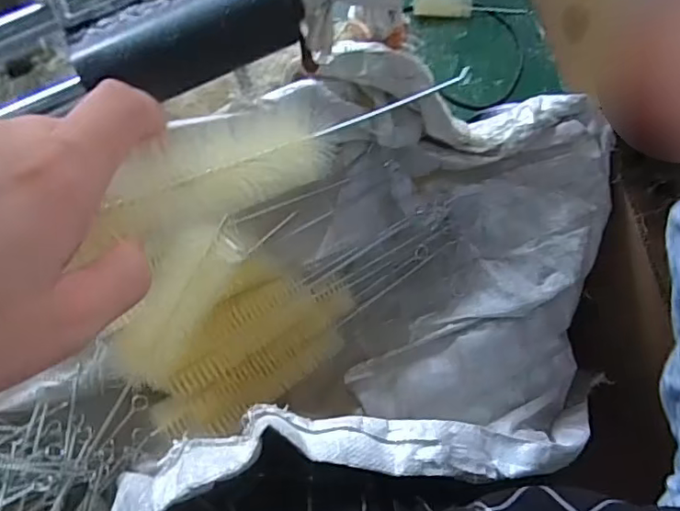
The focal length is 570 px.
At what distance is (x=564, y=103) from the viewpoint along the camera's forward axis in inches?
17.74

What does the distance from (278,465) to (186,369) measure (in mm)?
88

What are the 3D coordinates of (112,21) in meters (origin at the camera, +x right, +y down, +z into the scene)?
(-0.126, -0.129, 0.334)

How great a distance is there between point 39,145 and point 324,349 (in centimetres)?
29.7

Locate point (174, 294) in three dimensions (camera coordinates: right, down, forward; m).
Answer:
(-0.101, 0.025, 0.354)

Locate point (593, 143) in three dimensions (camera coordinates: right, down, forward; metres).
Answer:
(0.199, -0.086, 0.449)

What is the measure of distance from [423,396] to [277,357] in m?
0.119

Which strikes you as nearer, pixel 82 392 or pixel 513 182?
pixel 82 392

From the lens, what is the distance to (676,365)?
311 mm

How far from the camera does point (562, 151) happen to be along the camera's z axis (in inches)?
17.54

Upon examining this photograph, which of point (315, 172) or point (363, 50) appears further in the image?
point (363, 50)

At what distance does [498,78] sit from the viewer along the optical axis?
3.570ft

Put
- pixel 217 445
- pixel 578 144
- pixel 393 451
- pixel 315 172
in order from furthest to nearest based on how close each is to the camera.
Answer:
pixel 578 144 > pixel 393 451 > pixel 217 445 > pixel 315 172

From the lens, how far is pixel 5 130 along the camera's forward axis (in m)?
0.152

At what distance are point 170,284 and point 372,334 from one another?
0.196 meters

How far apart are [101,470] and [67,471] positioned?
1.11 inches

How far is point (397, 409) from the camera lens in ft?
1.454

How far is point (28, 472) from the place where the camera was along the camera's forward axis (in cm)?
36.9

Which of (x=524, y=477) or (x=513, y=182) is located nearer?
(x=524, y=477)

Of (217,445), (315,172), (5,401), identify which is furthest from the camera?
(5,401)

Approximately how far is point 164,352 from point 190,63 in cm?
17.4

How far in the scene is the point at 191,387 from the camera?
0.383 meters

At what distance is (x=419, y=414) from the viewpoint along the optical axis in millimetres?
434
